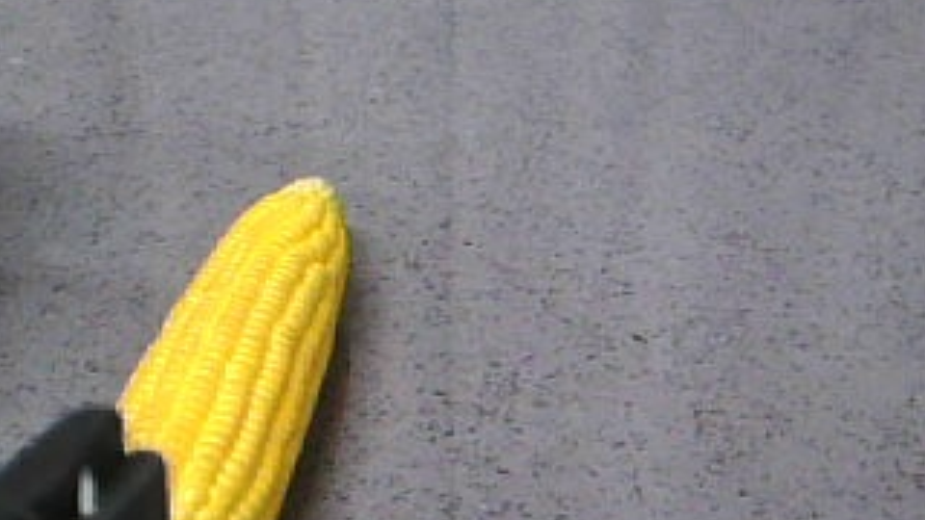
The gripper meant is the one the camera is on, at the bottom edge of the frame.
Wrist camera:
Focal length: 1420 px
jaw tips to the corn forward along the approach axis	23cm
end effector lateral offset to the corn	8cm left
